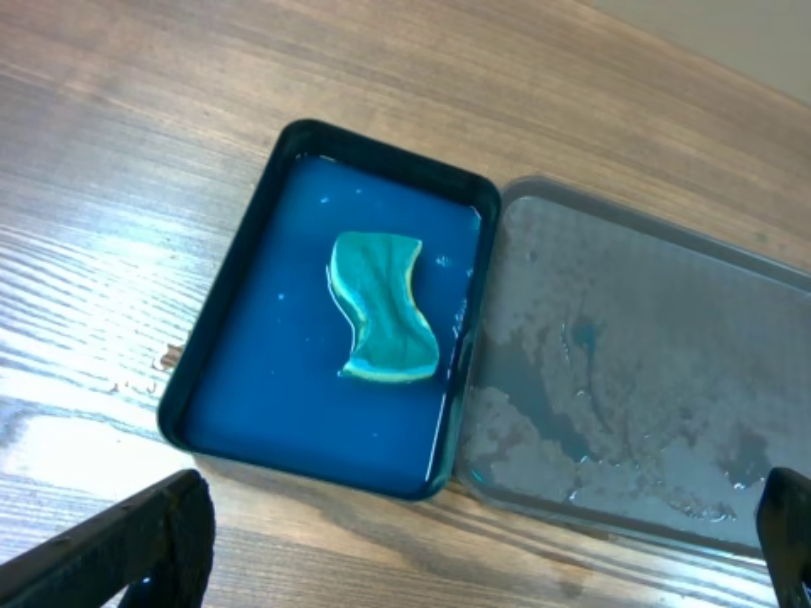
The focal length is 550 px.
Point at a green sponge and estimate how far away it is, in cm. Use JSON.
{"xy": [394, 348], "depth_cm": 39.9}
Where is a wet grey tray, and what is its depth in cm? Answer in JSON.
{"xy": [668, 380], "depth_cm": 48.9}
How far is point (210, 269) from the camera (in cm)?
40.9
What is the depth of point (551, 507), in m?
0.415
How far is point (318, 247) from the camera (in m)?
0.439
